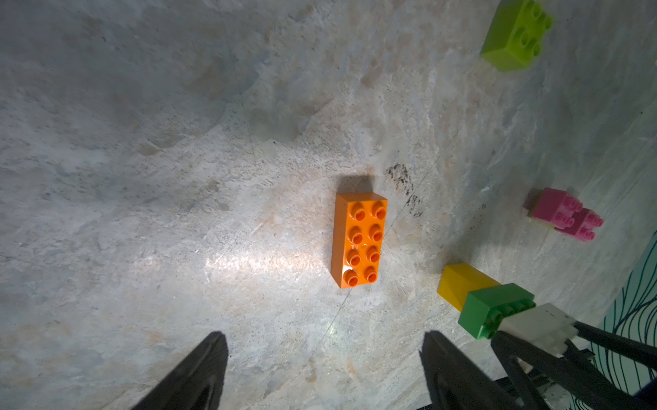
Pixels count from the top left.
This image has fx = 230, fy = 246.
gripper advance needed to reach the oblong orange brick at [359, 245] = 7.0 cm
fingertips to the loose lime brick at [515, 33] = right by 13.2 cm, up by 11.8 cm, forward by 13.2 cm
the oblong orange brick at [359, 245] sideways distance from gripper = right by 2.4 cm
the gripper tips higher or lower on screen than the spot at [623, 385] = higher
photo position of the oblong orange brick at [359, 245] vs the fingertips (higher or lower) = higher
